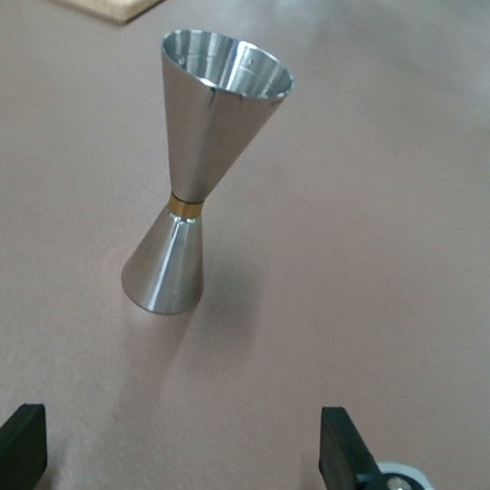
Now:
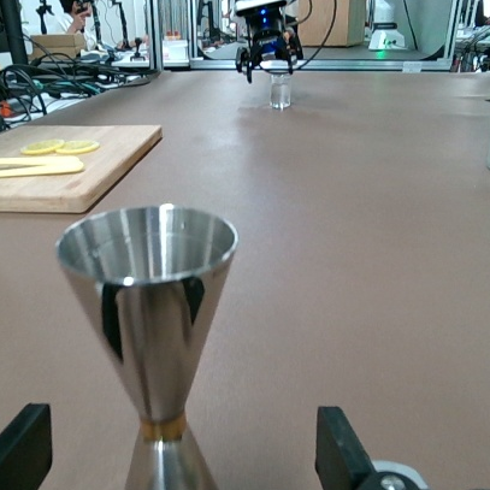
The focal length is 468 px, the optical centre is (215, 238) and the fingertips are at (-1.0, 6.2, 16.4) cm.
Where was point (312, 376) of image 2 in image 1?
[291, 223]
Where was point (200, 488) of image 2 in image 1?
[193, 262]
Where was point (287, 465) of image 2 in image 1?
[253, 273]
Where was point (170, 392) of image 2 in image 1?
[200, 184]
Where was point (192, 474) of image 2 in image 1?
[191, 250]
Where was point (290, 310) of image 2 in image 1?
[287, 170]
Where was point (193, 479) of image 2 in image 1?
[190, 253]
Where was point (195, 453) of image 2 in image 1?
[198, 236]
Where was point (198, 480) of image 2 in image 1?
[193, 256]
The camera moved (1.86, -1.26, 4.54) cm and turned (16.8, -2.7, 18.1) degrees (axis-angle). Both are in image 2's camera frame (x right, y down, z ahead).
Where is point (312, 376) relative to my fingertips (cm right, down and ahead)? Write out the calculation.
Same point in image 1: (291, 223)
Lens distortion: small
Without the rotation = (291, 223) rotated by (-16.8, 2.7, -18.1) degrees = (329, 333)
Shift in y = 333 - 376 = -43 px
Pixels from centre = 333 - 238 = 95 px
Depth = (focal length × move down - pixels from centre × move ahead) / shift = (468 × (-1.26) - 95 × 4.54) / (-43) = (-589.68 - 431.3) / (-43) = -1020.98 / (-43) = 23.7 cm
Right of the camera = (x - centre x) × depth / focal length = (312 - 215) × 23.7 / 468 = 4.9 cm
Down from the camera = (y - centre y) × depth / focal length = (376 - 238) × 23.7 / 468 = 7.0 cm
From the fingertips = (right, down, depth) - fingertips = (4.9, 7.0, 23.7) - (-1.0, 6.2, 16.4) = (5.9, 0.8, 7.3) cm
Between the fingers? no
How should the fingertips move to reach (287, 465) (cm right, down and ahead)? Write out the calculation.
Same point in image 1: (253, 273)
Lens distortion: small
Without the rotation = (253, 273) rotated by (-16.8, 2.7, -18.1) degrees = (311, 398)
Shift in y = 398 - 465 = -67 px
Pixels from centre = 398 - 238 = 160 px
Depth = (focal length × move down - pixels from centre × move ahead) / shift = (468 × (-1.26) - 160 × 4.54) / (-67) = (-589.68 - 726.4) / (-67) = -1316.08 / (-67) = 19.6 cm
Right of the camera = (x - centre x) × depth / focal length = (287 - 215) × 19.6 / 468 = 3.0 cm
Down from the camera = (y - centre y) × depth / focal length = (465 - 238) × 19.6 / 468 = 9.5 cm
From the fingertips = (right, down, depth) - fingertips = (3.0, 9.5, 19.6) - (-1.0, 6.2, 16.4) = (4.0, 3.3, 3.2) cm
Between the fingers? no
